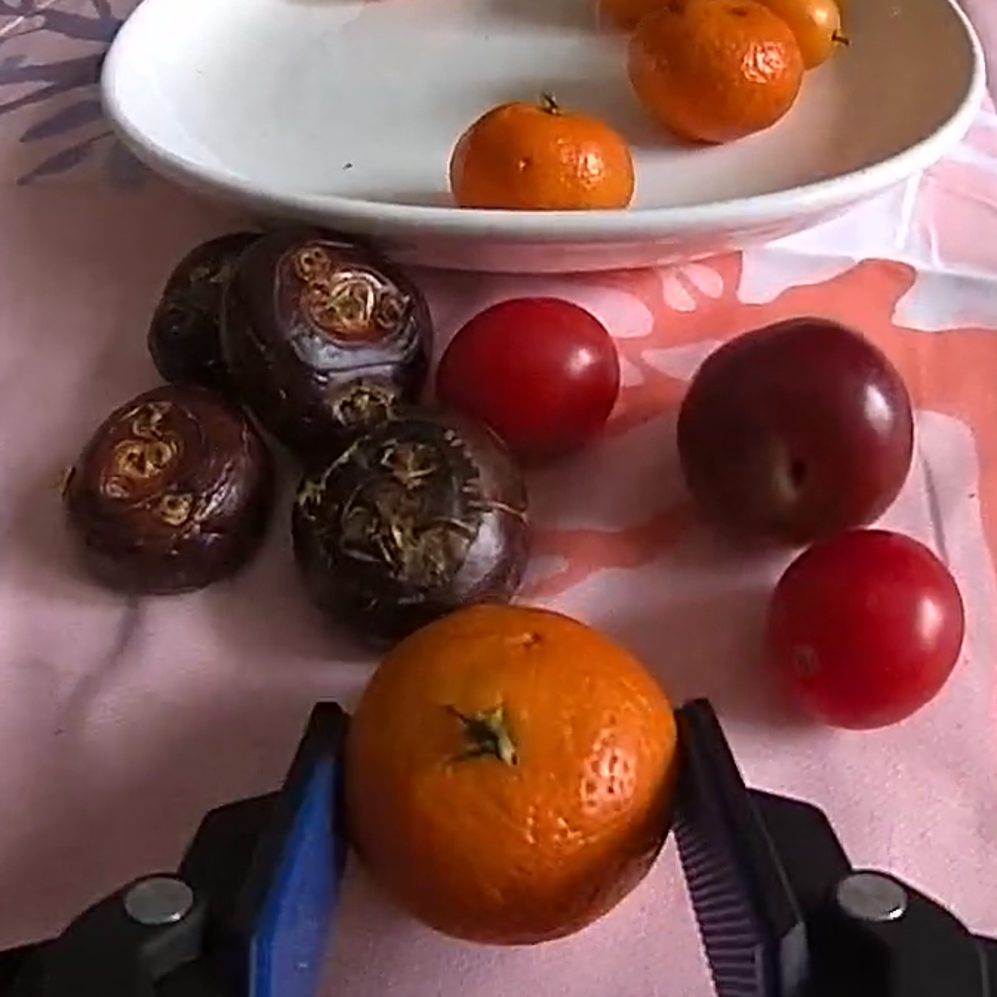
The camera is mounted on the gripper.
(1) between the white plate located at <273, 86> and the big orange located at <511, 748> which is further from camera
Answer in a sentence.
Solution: Of the pair the white plate located at <273, 86> and the big orange located at <511, 748>, the one farther out is the white plate.
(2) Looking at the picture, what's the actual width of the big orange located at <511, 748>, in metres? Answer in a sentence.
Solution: The width across the big orange located at <511, 748> works out to 0.039 metres.
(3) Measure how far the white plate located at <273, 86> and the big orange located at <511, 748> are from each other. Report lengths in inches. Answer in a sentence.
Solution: From the white plate located at <273, 86> to the big orange located at <511, 748> it is 9.2 inches.
